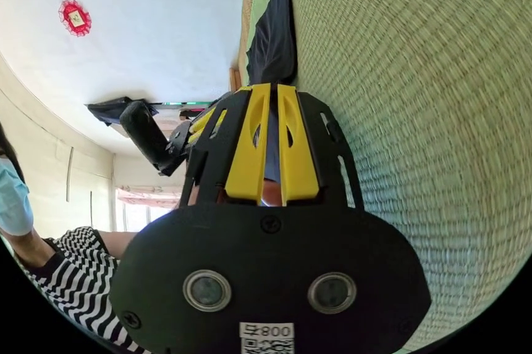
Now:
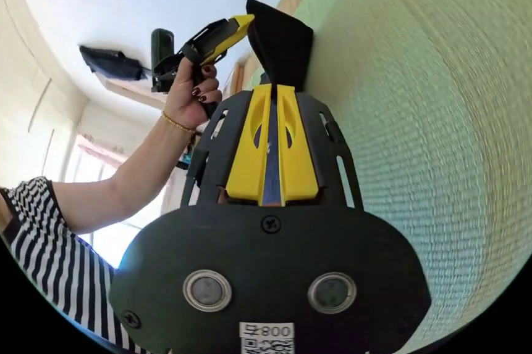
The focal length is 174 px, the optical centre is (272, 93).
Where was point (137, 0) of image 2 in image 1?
[123, 45]
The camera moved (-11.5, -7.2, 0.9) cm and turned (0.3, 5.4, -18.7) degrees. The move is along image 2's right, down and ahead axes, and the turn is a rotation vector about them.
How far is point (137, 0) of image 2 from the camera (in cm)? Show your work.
Same point in image 1: (123, 45)
Lens distortion: too large to triangulate
Depth ≈ 98.9 cm
